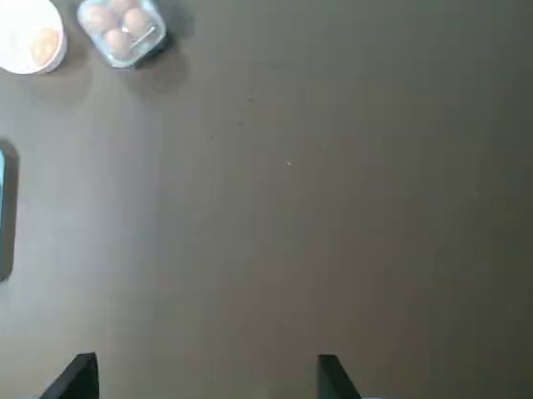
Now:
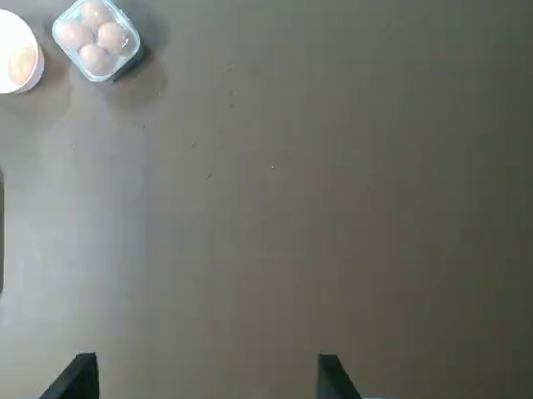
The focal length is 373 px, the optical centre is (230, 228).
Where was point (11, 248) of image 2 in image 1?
[22, 230]
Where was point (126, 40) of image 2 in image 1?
[151, 28]
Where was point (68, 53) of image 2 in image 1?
[92, 36]
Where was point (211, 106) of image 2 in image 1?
[232, 99]
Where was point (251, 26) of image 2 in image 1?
[276, 20]
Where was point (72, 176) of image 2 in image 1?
[88, 160]
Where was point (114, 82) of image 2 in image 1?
[136, 68]
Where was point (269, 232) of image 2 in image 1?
[281, 228]
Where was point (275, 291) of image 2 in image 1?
[283, 286]
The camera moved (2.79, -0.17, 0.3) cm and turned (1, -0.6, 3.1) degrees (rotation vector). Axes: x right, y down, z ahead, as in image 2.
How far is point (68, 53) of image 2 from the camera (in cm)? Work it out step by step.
Match in image 1: (92, 36)
Lens distortion: small
Corrected for the turn = (92, 36) rotated by (-1, 0.6, -3.1) degrees = (88, 52)
Disparity in x = 88 − 68 = 20 px
Pixels from centre = 88 − 230 = -142 px
Depth = (focal length × move right − pixels from centre × move ahead) / disparity = (373 × 2.79 − (-142) × 0.3) / 20 = (1040.67 − (-42.6)) / 20 = 1083.27 / 20 = 54.2 cm
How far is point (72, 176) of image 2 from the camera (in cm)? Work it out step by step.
Match in image 1: (88, 160)
Lens distortion: small
Corrected for the turn = (88, 160) rotated by (-1, 0.6, -3.1) degrees = (90, 175)
Disparity in x = 90 − 72 = 18 px
Pixels from centre = 90 − 230 = -140 px
Depth = (focal length × move right − pixels from centre × move ahead) / disparity = (373 × 2.79 − (-140) × 0.3) / 18 = (1040.67 − (-42)) / 18 = 1082.67 / 18 = 60.1 cm
